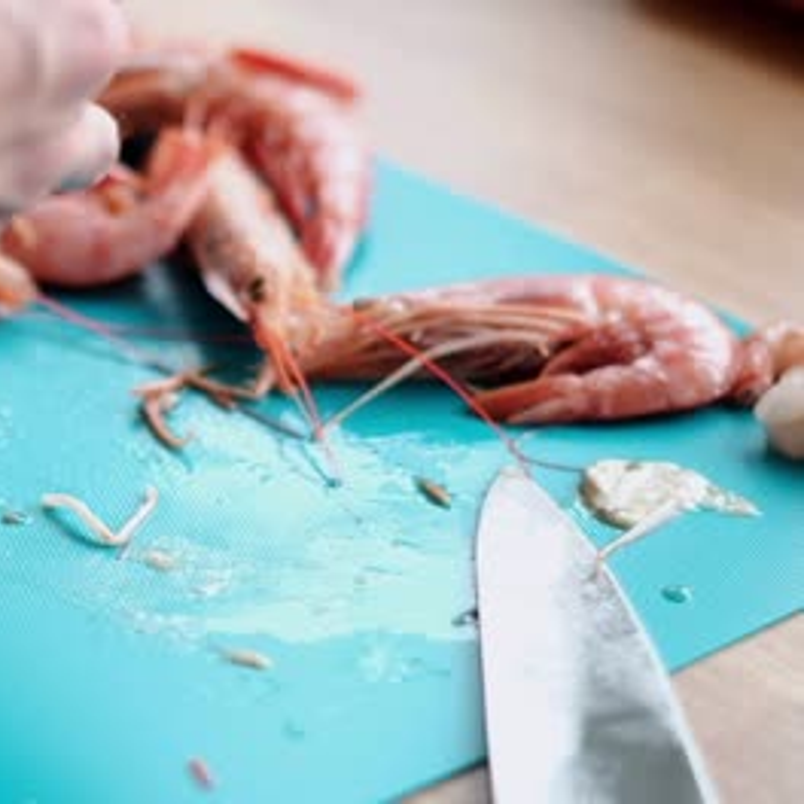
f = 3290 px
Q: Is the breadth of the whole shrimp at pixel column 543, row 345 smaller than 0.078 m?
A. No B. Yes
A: B.
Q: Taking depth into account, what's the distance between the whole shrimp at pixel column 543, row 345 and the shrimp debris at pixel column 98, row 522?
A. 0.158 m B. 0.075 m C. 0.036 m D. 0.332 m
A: A.
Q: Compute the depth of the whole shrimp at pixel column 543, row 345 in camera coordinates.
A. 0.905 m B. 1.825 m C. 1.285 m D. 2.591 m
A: A.
